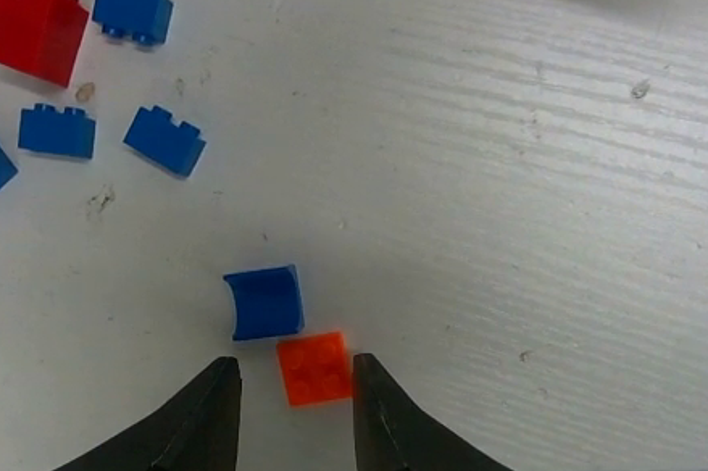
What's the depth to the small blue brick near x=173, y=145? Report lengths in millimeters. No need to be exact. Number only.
148

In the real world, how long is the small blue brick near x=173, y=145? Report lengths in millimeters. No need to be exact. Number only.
17

